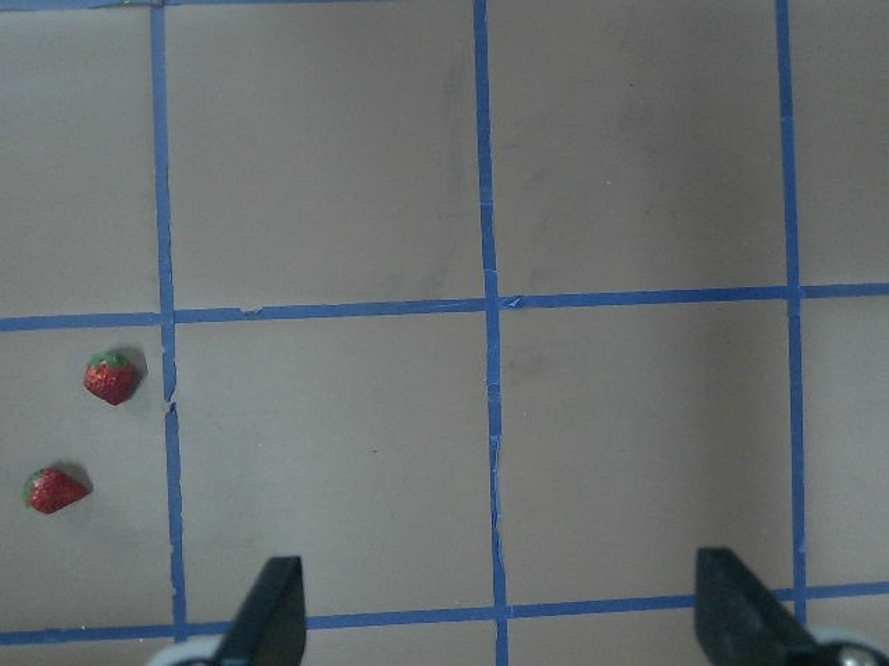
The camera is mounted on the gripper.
range to the strawberry at (x=50, y=489) from gripper tips (centimetres): 41.9
